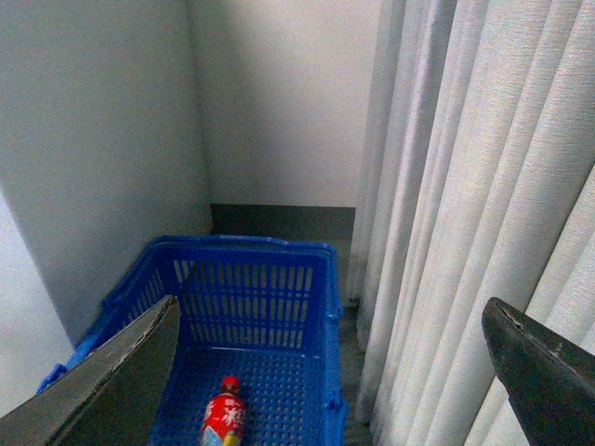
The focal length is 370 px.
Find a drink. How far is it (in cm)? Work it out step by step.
Pixel: (224, 416)
Edges: (205, 409), (245, 413)
Size in pixels = √((245 - 205)² + (413 - 409)²) = 40 px
True size ≈ 6.4 cm
Depth = focal length × true size / size in pixels = 370 × 6.4 / 40 = 59.2 cm
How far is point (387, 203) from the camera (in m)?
0.601
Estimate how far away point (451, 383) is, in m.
0.359
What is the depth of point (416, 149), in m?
0.443
